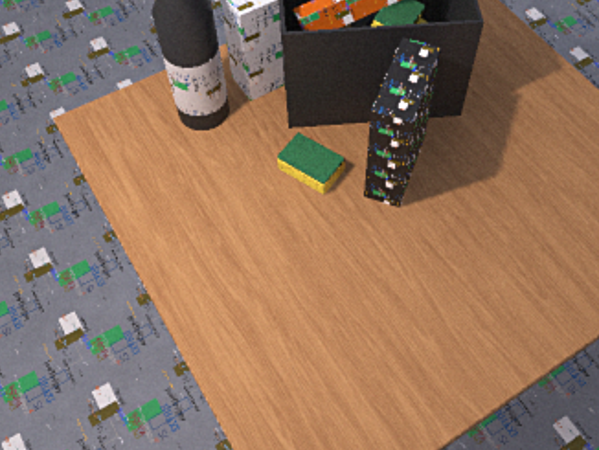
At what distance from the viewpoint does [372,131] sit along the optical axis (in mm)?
1000

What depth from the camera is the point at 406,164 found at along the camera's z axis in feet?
3.421

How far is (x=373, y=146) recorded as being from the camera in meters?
1.027

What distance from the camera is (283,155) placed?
115.2 cm

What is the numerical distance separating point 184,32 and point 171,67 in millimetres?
88

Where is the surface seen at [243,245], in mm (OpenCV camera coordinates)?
(-85, 28, 1112)

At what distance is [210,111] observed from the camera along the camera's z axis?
118.9cm

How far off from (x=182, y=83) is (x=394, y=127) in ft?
1.175

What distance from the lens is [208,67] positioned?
1107 millimetres

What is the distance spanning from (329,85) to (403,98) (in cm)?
19.6

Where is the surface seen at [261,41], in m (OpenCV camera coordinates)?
(-0.061, -0.300, 1.154)

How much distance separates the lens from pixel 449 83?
1.152 m

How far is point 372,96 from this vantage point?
116.7 centimetres

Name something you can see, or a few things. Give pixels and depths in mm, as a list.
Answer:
- sponge (311, 162): 1144 mm
